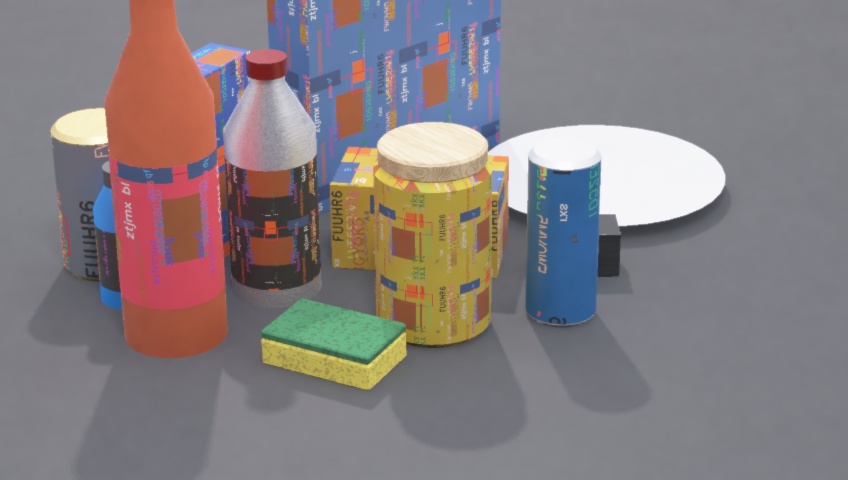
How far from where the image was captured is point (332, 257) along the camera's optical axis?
148.7cm

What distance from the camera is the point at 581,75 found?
1867mm

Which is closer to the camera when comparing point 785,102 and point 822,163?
point 822,163

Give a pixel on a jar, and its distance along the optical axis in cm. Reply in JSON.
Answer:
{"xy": [433, 232], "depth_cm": 132.6}

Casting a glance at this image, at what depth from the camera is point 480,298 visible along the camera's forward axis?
1.369 metres

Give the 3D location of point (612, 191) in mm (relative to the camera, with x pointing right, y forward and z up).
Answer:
(161, 1608, 41)

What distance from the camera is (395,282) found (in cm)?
135.5

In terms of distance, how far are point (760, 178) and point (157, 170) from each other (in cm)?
58.6

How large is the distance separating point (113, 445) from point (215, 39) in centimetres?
79.0

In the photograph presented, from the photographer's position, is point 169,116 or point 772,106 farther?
point 772,106

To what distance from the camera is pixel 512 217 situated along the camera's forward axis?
1.573m

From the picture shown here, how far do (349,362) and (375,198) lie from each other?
0.121m

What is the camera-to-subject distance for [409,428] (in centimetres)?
127.4

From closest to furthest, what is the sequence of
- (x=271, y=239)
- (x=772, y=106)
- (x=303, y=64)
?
(x=271, y=239) < (x=303, y=64) < (x=772, y=106)

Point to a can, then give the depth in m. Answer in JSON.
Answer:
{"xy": [562, 231], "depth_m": 1.361}

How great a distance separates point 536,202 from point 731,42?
0.657m

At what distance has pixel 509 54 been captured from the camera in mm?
1922

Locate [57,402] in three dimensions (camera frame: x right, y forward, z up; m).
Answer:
(-0.254, 1.309, -0.113)

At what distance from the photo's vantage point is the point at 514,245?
1.525 meters
